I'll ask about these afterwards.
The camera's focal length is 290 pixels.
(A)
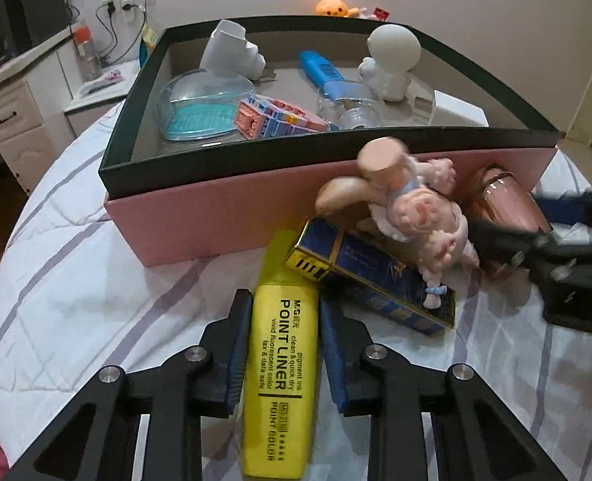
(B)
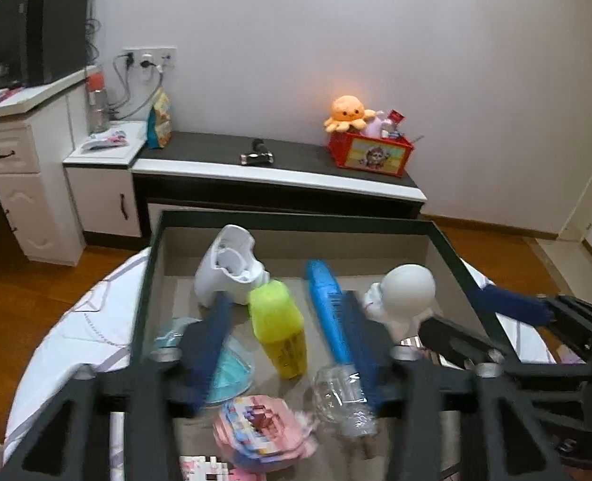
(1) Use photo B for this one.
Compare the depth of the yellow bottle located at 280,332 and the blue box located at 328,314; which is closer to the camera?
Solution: Closer: the yellow bottle
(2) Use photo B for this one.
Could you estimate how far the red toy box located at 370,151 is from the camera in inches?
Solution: It's 45.4in away.
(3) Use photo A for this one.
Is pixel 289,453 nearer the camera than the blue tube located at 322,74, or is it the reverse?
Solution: Pixel 289,453, I think.
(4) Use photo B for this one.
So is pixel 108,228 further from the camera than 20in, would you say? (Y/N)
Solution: Y
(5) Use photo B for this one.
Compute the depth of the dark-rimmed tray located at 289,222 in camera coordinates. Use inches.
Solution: Close to 10.4in.
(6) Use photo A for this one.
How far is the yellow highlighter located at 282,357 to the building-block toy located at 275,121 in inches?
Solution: I get 4.2in.
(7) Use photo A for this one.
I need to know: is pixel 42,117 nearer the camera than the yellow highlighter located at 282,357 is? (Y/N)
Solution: N
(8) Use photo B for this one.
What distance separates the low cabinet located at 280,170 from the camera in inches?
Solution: Somewhere near 42.2in.
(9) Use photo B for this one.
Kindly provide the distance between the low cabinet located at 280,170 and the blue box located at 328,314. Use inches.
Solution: It comes to 35.5in.
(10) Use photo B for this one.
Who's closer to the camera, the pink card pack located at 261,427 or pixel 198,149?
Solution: The pink card pack located at 261,427 is closest.
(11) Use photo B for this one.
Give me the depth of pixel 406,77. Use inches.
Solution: The camera is 45.2in from pixel 406,77.
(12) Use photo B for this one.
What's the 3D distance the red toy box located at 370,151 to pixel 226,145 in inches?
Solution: My estimate is 23.8in.
